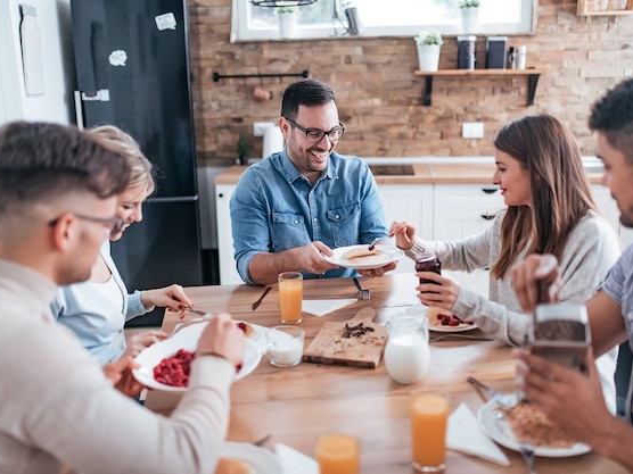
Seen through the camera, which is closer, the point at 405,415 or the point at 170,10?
the point at 405,415

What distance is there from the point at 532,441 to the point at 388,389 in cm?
35

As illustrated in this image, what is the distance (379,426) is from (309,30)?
350 cm

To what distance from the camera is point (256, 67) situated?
427 cm

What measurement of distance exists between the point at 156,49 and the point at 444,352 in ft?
9.44

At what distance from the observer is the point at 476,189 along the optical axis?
366cm

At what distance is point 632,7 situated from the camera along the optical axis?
12.7ft

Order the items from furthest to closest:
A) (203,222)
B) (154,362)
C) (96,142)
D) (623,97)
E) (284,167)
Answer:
(203,222) → (284,167) → (154,362) → (623,97) → (96,142)

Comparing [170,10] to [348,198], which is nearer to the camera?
[348,198]

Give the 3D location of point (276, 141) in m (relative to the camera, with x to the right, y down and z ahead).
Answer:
(-0.27, -0.63, 4.14)

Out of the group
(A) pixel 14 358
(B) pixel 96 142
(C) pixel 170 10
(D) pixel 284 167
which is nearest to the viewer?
(A) pixel 14 358

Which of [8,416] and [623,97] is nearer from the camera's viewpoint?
[8,416]

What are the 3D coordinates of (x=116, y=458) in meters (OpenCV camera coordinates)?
(-0.28, 0.31, 0.89)

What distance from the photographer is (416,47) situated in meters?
4.16

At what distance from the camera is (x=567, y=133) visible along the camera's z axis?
69.9 inches

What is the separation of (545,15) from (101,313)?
3494mm

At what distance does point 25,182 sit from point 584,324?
907 millimetres

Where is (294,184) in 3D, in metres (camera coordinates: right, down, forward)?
(-0.09, -0.21, 2.49)

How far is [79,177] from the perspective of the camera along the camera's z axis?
99cm

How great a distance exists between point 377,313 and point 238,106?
2.82 metres

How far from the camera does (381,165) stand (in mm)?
4309

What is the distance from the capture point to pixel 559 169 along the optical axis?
1752mm

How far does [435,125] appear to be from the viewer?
14.0 ft
